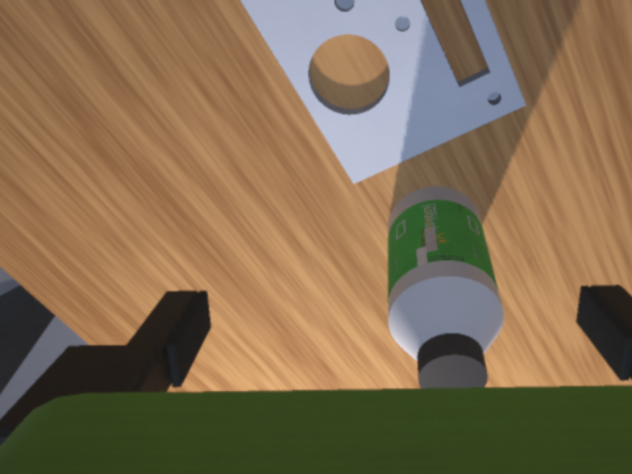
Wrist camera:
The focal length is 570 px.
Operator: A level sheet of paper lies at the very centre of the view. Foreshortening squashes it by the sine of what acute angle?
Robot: 55°
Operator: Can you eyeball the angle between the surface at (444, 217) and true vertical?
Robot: 0°
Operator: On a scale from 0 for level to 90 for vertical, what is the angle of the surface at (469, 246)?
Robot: 90°
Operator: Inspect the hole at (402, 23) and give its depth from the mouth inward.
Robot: 0.3 cm
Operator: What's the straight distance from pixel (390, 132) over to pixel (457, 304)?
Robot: 10.1 cm
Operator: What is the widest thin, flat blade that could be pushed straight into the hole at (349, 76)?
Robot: 4.1 cm
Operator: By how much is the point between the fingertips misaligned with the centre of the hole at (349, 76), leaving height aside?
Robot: 2.4 cm
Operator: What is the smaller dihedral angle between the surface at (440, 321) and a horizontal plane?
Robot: 58°
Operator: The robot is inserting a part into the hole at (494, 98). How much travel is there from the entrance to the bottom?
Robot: 0.7 cm
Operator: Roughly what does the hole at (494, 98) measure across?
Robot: 0.7 cm
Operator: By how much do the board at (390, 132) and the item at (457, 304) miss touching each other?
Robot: 2.4 cm
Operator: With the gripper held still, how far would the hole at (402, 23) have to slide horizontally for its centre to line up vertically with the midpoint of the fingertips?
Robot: 3.8 cm
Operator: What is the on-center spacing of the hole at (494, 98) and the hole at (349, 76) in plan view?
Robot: 7.5 cm
